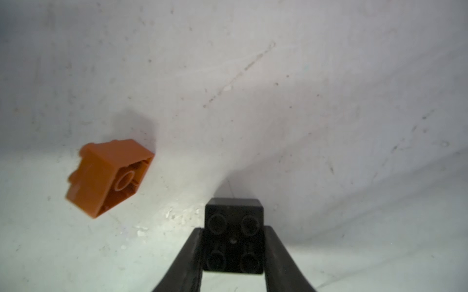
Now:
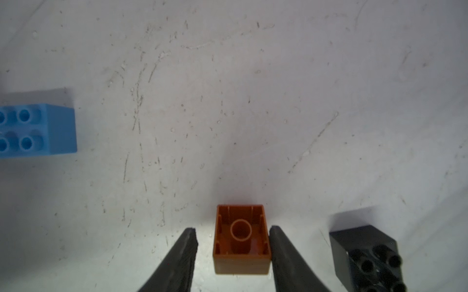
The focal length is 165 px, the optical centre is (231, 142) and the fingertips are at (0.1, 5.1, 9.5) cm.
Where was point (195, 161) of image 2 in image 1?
[105, 73]
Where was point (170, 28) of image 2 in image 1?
out of view
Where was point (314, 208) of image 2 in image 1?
[225, 154]
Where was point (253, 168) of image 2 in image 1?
[166, 94]
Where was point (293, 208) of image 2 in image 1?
[203, 148]
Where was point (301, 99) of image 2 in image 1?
[232, 19]
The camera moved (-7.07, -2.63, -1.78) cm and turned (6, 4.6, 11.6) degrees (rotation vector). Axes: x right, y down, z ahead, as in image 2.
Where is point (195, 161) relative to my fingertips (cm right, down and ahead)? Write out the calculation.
Match in image 1: (105, 73)
Lens distortion: small
With the camera's turn undone = (105, 73) rotated by (-6, -4.6, -11.6) degrees = (77, 117)
Disparity in x = 77 - 195 = -118 px
Pixels from centre = 77 - 231 = -154 px
Depth = (focal length * move right - pixels from centre * move ahead) / disparity = (165 * (-7.07) - (-154) * (-1.78)) / (-118) = (-1166.55 - 274.12) / (-118) = -1440.67 / (-118) = 12.2 cm
Right of the camera = (x - centre x) * depth / focal length = (195 - 231) * 12.2 / 165 = -2.7 cm
Down from the camera = (y - centre y) * depth / focal length = (161 - 142) * 12.2 / 165 = 1.4 cm
From the fingertips = (right, down, depth) - fingertips = (-2.7, 1.4, 12.2) - (0.1, 5.1, 9.5) = (-2.8, -3.7, 2.7) cm
Between the fingers? no
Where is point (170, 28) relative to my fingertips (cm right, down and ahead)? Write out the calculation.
Match in image 1: out of view, so can't triangulate
Depth by eye ≈ 12.1 cm
Right of the camera ≈ -4.5 cm
Down from the camera ≈ -7.8 cm
From the fingertips = (right, down, depth) - fingertips = (-4.5, -7.8, 12.1) - (0.1, 5.1, 9.5) = (-4.6, -12.9, 2.6) cm
Between the fingers? no
